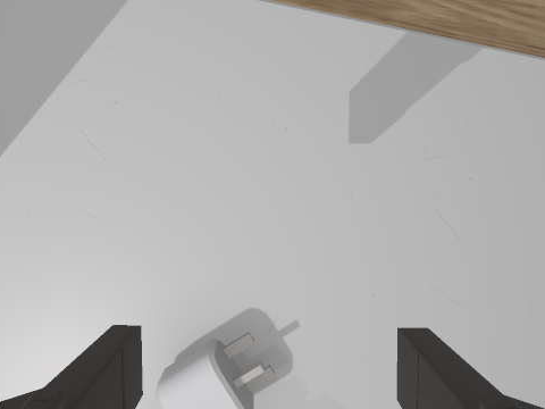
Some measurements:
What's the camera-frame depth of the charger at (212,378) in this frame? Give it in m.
0.253

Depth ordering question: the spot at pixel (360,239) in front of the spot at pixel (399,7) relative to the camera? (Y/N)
Y

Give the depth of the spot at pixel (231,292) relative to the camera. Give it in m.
0.292

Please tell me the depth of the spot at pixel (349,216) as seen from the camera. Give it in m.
0.291

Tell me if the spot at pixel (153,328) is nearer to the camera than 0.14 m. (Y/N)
N

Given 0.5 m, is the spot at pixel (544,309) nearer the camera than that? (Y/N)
Y

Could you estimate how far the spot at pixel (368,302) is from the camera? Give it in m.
0.294

